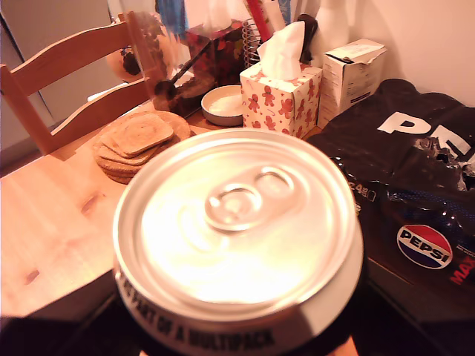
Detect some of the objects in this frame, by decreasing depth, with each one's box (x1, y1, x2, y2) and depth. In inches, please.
1. tissue box: [186, 20, 244, 86]; 30.3 in
2. black spoon: [154, 41, 212, 99]; 28.6 in
3. clear plastic container: [119, 0, 244, 117]; 28.1 in
4. wooden chair: [0, 22, 149, 154]; 27.2 in
5. small white bowl: [201, 85, 243, 127]; 27.1 in
6. round cork coaster: [105, 173, 132, 185]; 23.5 in
7. white bottle: [309, 0, 349, 67]; 23.0 in
8. tissue box: [240, 63, 322, 138]; 22.5 in
9. tissue box: [318, 39, 387, 128]; 22.0 in
10. black Pepsi multipack: [308, 79, 475, 311]; 16.7 in

